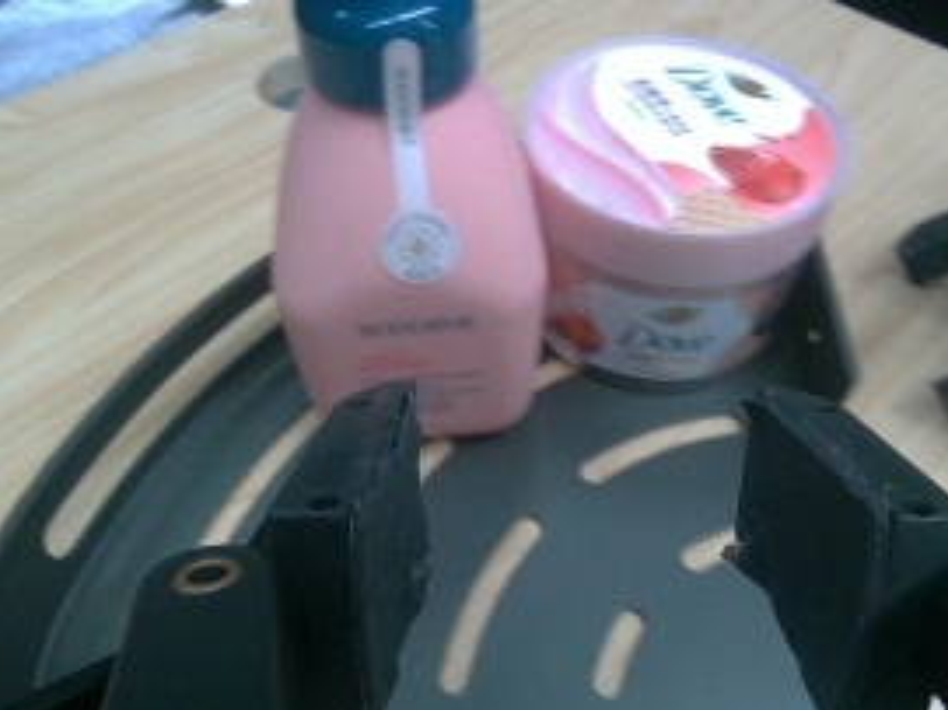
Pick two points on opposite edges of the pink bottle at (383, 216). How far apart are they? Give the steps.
Real size ≈ 6.2 cm
Edge pixels: (278, 216), (536, 216)
Size in pixels = 536 - 278 = 258 px
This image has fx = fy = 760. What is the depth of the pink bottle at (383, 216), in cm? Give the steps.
Depth = focal length * real size / size in pixels = 760 * 6.2 / 258 = 18.3 cm
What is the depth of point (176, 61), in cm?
36.9
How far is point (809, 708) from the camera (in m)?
0.199
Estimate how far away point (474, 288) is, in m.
0.183
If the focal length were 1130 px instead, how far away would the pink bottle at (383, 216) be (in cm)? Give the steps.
Depth = focal length * real size / size in pixels = 1130 * 6.2 / 258 = 27.2 cm
